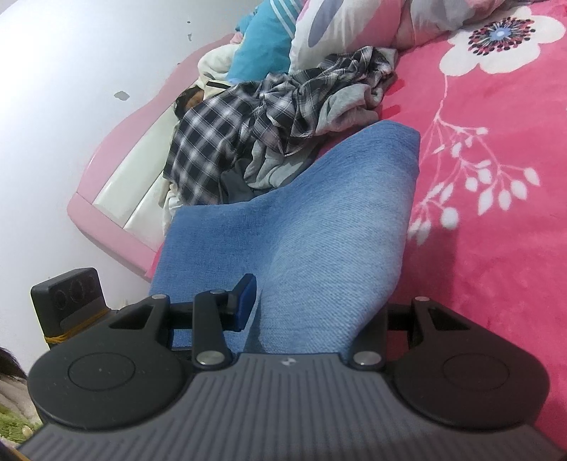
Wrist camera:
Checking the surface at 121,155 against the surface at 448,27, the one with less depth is the surface at 448,27.
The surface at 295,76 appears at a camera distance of 51.2 centimetres.
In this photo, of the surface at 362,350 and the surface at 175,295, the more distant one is the surface at 175,295.
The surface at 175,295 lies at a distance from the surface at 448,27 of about 60.3 centimetres.
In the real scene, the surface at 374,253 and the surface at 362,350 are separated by 3.8 centimetres, point to point.
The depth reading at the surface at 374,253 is 8.9 centimetres.
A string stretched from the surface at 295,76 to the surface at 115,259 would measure 118.2 centimetres.
